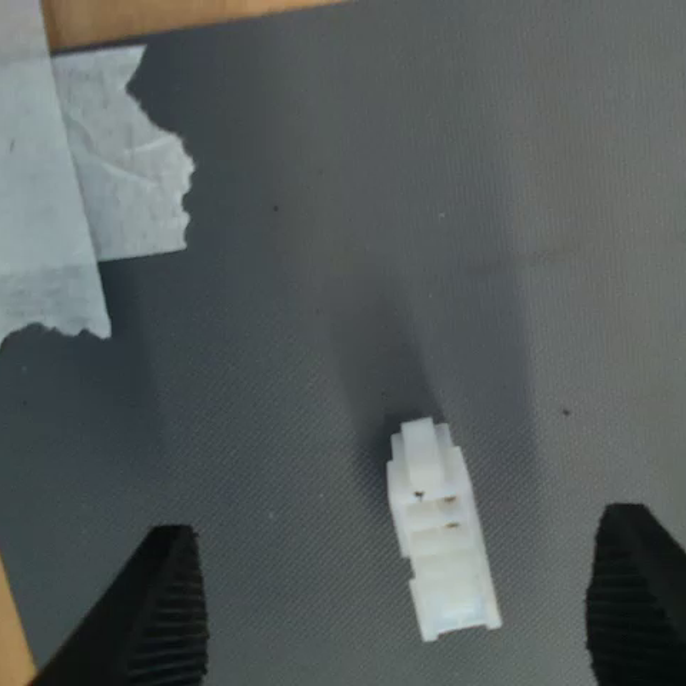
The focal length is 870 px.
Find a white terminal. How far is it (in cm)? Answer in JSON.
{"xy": [439, 543], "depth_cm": 12.5}
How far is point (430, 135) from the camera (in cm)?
13.1
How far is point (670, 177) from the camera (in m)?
0.133
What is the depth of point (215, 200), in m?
0.134
